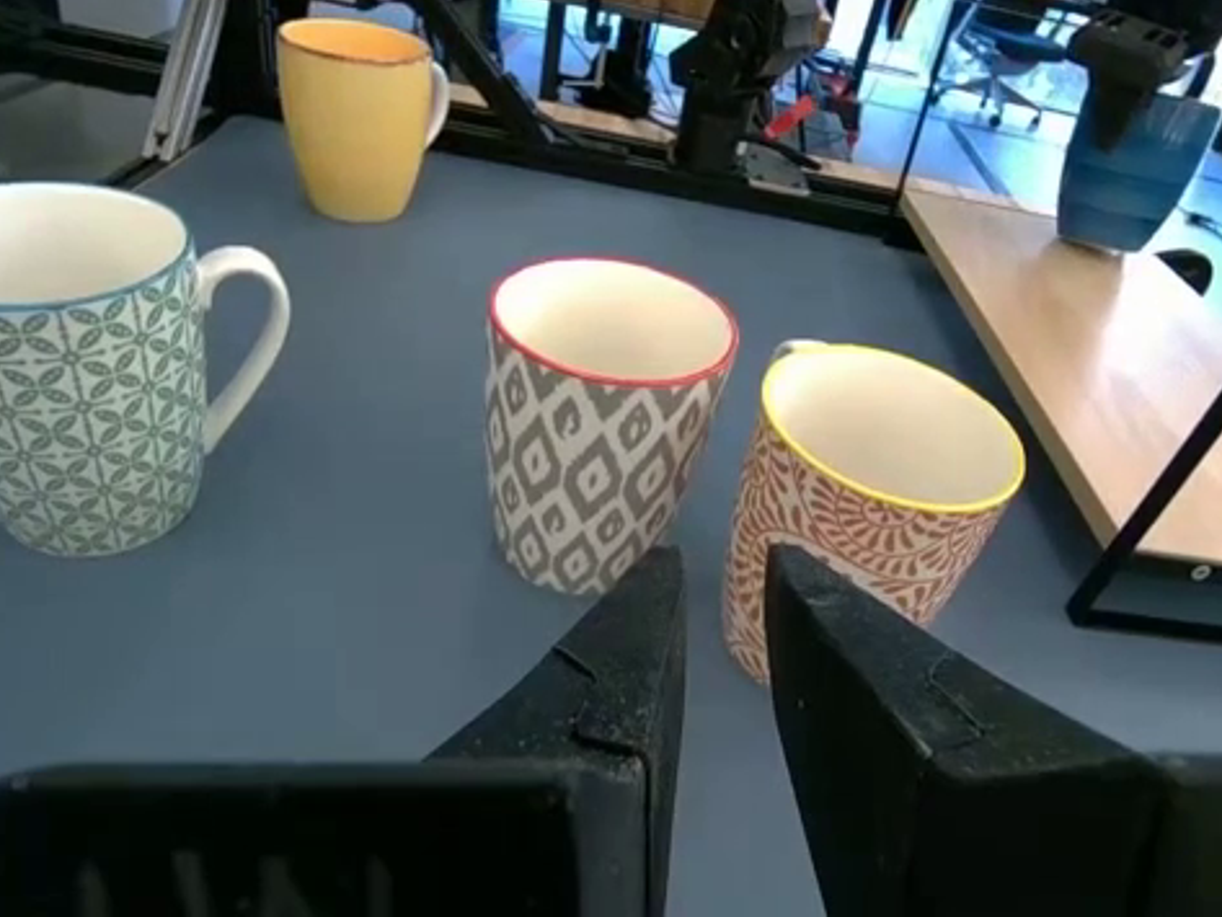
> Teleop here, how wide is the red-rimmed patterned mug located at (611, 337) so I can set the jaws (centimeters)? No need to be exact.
7
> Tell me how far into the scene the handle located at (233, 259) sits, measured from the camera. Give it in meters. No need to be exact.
0.27
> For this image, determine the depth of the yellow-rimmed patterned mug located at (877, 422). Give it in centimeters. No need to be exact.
28
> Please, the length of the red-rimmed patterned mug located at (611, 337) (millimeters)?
122
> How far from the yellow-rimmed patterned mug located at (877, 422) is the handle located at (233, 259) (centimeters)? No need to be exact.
22
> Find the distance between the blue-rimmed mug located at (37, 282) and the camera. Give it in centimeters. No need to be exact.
27
